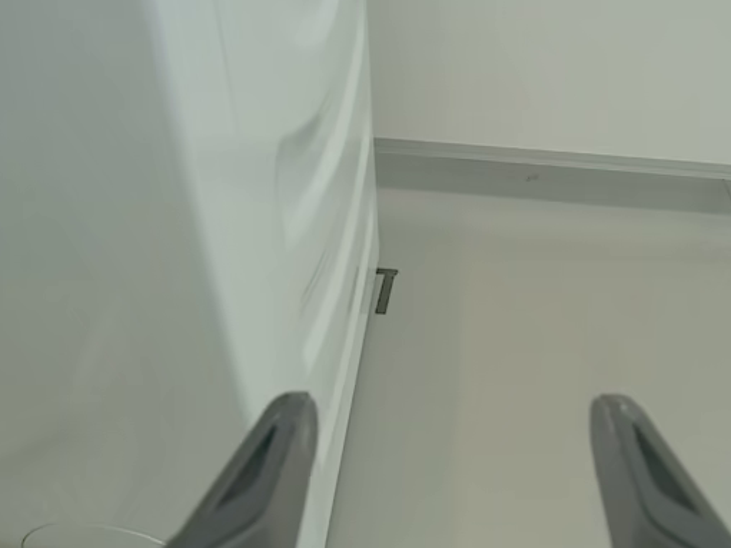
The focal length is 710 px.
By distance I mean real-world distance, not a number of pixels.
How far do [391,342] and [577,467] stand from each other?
229 mm

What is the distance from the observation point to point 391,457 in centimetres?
58.7

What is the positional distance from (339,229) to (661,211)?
0.55 meters

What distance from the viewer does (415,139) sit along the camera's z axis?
0.86m

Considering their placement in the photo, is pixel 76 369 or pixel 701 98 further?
pixel 701 98

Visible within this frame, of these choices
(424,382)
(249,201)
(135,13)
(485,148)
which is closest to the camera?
(135,13)

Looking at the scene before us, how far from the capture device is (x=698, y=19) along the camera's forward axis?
73.8cm

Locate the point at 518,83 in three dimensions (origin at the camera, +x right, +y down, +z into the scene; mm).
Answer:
(168, -206, 805)

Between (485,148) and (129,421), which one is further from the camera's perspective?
(485,148)

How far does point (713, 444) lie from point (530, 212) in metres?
0.40

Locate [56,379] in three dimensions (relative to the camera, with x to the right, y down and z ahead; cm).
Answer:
(-13.7, 4.7, 32.1)

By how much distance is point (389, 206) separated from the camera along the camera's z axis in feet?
3.02

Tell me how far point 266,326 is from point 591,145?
0.61 meters

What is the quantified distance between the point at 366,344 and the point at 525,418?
18.0cm

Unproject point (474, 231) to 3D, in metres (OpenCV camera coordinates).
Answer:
(0.132, -0.053, 0.871)

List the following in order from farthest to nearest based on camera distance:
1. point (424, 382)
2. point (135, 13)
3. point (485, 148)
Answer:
point (485, 148), point (424, 382), point (135, 13)

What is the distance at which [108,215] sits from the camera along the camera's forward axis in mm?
269

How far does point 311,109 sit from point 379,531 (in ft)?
1.01

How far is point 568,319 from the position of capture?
0.73 meters

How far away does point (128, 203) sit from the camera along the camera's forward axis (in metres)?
0.27

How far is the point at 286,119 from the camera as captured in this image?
0.37 meters

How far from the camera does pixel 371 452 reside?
23.28 inches
